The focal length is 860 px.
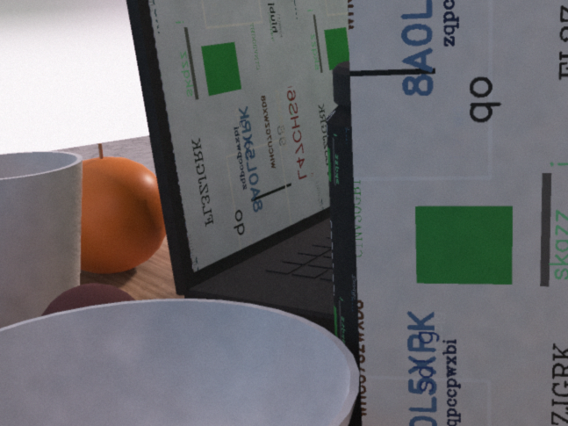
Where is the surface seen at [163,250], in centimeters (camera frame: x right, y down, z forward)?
(-8.7, 2.7, 62.3)

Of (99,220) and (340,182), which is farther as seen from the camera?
(99,220)

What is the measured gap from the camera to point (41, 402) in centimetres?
34.5

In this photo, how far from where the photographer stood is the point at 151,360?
36.3cm

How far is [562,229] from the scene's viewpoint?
24.1 cm

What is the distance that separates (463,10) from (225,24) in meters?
0.32

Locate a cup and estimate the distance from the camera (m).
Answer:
(14,233), 0.438 m

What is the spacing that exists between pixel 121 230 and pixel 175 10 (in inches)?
5.59

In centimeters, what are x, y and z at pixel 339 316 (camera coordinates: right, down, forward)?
(2.1, 4.0, 32.8)

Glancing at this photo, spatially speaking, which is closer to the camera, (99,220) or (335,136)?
(335,136)

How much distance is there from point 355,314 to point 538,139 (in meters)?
0.11

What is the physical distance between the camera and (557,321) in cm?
24.8

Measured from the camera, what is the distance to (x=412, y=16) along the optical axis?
23.4 centimetres

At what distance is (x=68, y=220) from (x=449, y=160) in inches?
10.62

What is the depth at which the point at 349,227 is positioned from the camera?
1.012 ft

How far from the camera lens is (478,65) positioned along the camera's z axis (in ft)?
0.77

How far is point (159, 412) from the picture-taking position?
353 millimetres
